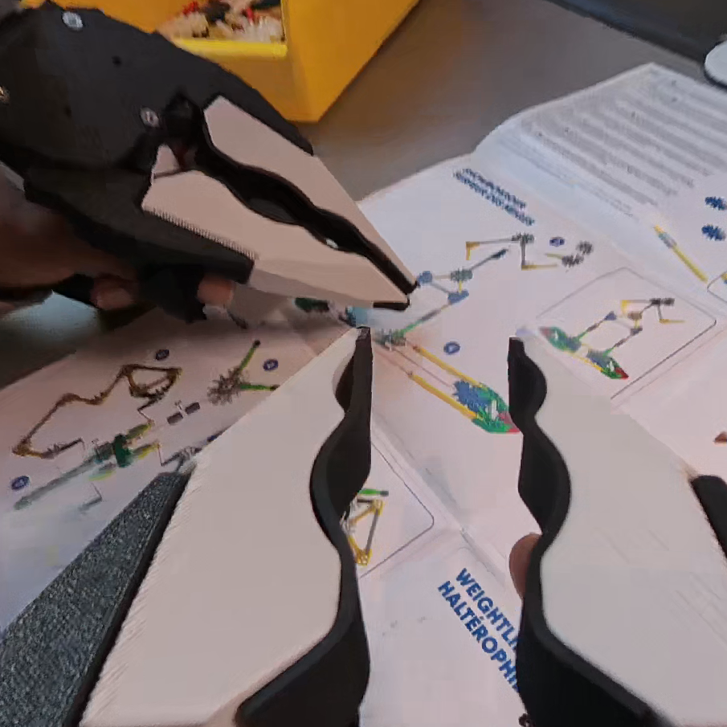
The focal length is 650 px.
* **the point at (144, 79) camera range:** 252 millimeters.
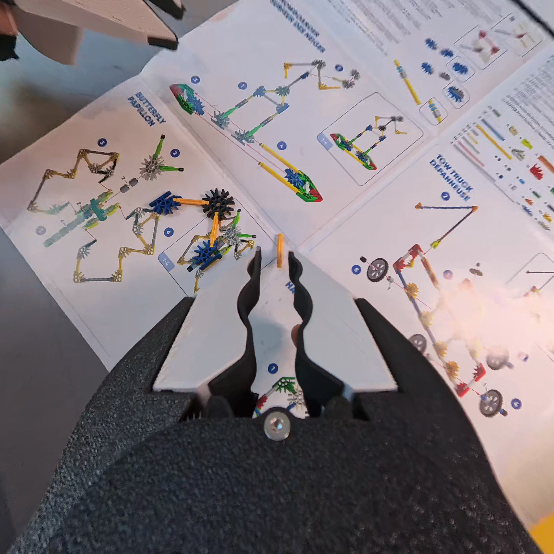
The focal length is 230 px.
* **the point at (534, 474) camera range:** 149 millimeters.
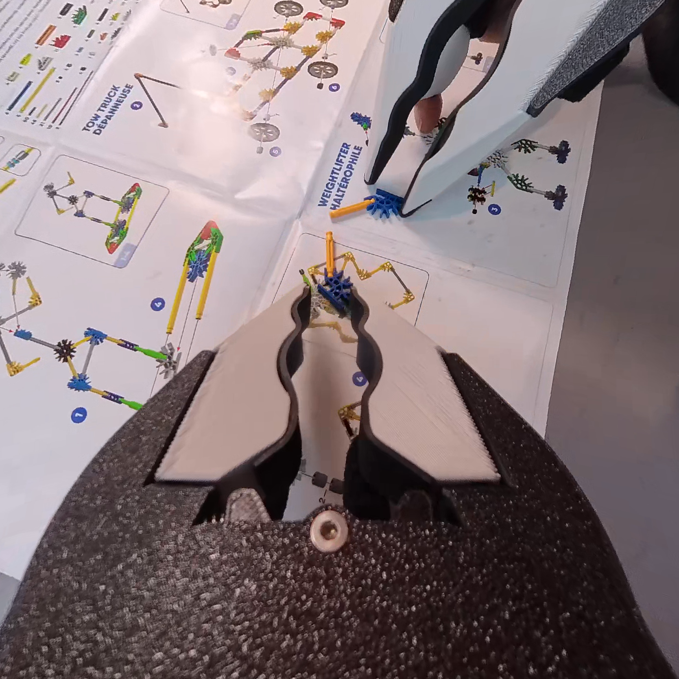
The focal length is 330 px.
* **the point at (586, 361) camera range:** 158 millimeters.
